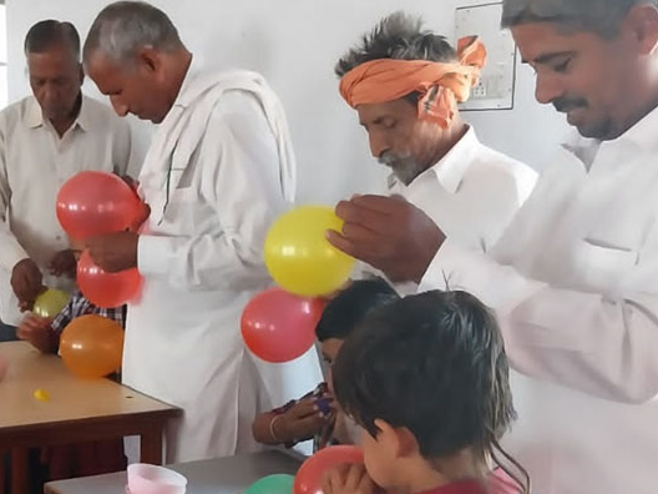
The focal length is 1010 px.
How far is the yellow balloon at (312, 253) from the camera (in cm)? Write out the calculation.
Edges: (264, 259), (355, 259)
Real span ≈ 15.2 cm
Span in the image = 355 - 264 = 91 px
Depth = focal length * real span / span in the image = 1010 * 15.2 / 91 = 168.7 cm
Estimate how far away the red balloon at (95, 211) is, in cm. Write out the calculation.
Edges: (55, 206), (146, 206)
Real span ≈ 20.5 cm
Span in the image = 146 - 55 = 91 px
Depth = focal length * real span / span in the image = 1010 * 20.5 / 91 = 227.5 cm
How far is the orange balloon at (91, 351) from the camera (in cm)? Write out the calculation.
Edges: (58, 346), (123, 346)
Real span ≈ 15.6 cm
Span in the image = 123 - 58 = 65 px
Depth = focal length * real span / span in the image = 1010 * 15.6 / 65 = 242.4 cm
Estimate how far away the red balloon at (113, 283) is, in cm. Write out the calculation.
Edges: (76, 280), (143, 280)
Real span ≈ 15.3 cm
Span in the image = 143 - 76 = 67 px
Depth = focal length * real span / span in the image = 1010 * 15.3 / 67 = 230.6 cm
